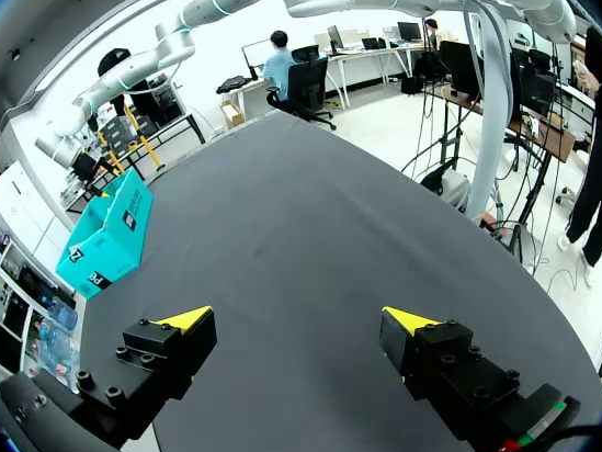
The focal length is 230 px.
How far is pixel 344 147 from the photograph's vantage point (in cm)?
62.7

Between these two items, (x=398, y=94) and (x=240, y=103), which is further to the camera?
(x=398, y=94)

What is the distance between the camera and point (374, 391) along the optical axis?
0.735ft

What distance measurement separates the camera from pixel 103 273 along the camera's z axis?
1.541 feet

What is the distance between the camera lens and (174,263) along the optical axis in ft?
1.587

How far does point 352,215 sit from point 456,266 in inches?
8.56

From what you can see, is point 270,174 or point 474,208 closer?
point 270,174

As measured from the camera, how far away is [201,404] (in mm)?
250

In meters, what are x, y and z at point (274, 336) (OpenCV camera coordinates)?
(-0.039, 0.163, 0.314)

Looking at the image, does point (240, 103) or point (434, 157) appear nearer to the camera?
point (434, 157)

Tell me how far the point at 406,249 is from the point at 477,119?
2.965m

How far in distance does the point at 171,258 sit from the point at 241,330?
0.958 feet

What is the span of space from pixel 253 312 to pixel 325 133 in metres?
0.607

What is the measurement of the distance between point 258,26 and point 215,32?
602mm

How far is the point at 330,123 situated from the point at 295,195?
2.279m

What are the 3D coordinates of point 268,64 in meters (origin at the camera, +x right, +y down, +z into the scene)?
(-0.358, -1.777, 2.081)

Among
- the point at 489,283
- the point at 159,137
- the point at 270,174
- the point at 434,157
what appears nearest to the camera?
the point at 489,283

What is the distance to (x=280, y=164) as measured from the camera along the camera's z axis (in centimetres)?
66.0

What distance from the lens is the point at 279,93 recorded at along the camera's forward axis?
2.246m

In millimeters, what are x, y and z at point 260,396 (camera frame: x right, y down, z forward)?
(-55, 234, 251)

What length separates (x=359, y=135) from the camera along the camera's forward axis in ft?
7.387

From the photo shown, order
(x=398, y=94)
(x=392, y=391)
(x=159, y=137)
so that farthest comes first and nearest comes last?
(x=398, y=94) → (x=159, y=137) → (x=392, y=391)

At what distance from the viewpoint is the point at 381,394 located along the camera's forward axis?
0.218 meters
